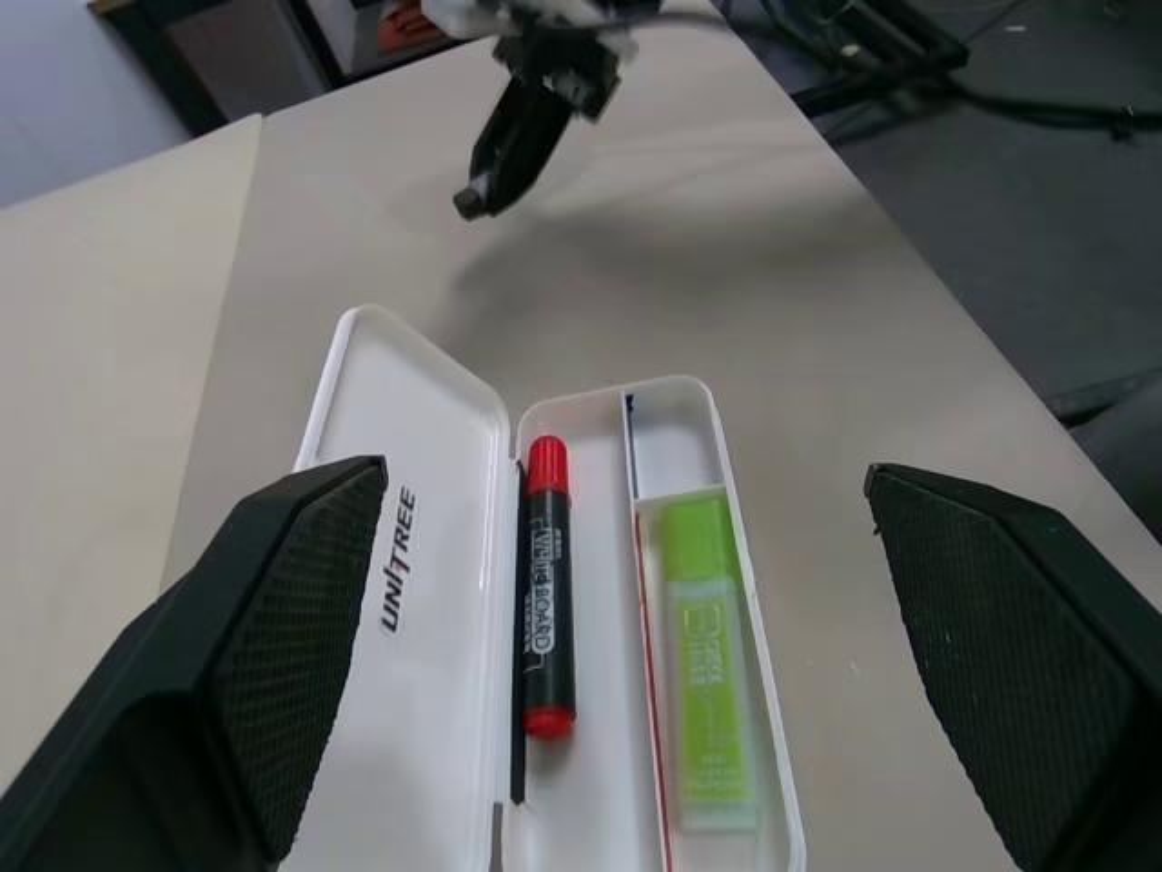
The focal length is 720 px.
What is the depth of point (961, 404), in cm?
26.8
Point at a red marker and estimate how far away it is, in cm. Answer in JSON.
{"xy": [551, 703], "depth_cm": 22.3}
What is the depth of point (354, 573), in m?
0.089
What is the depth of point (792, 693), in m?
0.214
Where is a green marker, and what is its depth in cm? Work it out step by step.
Pixel: (699, 558)
Edge pixels: (694, 499), (717, 829)
Apparent size = √((717 - 694)² + (829 - 499)²) = 331 px
Physical size ≈ 10.9 cm
Depth = focal length · physical size / apparent size = 720 · 10.9 / 331 = 23.7 cm
